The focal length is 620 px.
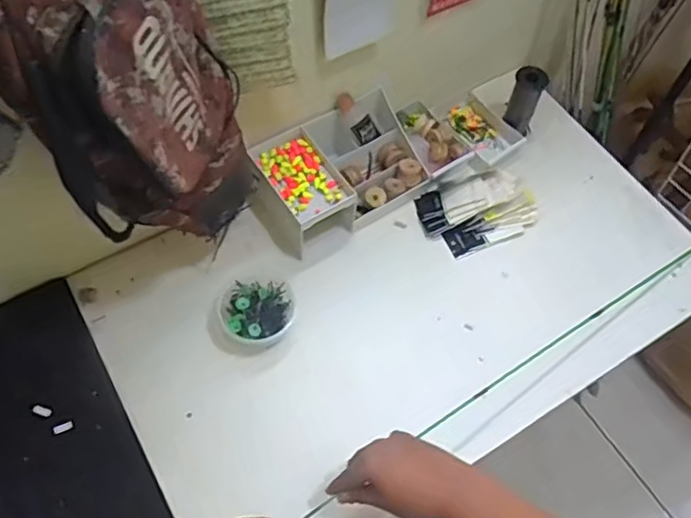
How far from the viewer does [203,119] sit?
0.605 metres

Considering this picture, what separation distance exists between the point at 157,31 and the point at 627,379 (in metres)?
1.373

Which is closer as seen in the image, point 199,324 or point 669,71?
point 199,324

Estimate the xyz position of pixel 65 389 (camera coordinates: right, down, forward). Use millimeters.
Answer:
(-350, 163, 777)

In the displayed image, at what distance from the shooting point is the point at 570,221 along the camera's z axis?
94.8 centimetres

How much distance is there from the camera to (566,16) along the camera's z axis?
0.950 metres

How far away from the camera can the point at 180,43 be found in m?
0.529

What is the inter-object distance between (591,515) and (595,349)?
32.51 inches

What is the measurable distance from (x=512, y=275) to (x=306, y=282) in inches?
11.81

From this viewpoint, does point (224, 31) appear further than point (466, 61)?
No

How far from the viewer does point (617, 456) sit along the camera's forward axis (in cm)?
143.9

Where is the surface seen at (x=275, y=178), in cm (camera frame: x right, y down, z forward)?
(-9.5, -10.9, 84.7)

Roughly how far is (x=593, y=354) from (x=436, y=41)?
60.4 centimetres

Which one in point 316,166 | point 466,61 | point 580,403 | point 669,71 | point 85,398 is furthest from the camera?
point 580,403

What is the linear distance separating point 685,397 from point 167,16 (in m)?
1.452

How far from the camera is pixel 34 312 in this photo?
0.830 m

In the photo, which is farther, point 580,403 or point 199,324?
point 580,403

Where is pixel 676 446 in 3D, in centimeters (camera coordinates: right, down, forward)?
(77.4, 43.8, 145.5)

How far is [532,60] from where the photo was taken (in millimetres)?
1041

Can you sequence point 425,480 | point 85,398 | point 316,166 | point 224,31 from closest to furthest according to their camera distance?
point 425,480
point 224,31
point 85,398
point 316,166

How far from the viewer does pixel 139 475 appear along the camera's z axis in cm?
73.3

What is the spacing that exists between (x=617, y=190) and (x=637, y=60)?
42.6 cm

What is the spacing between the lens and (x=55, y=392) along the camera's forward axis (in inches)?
30.44
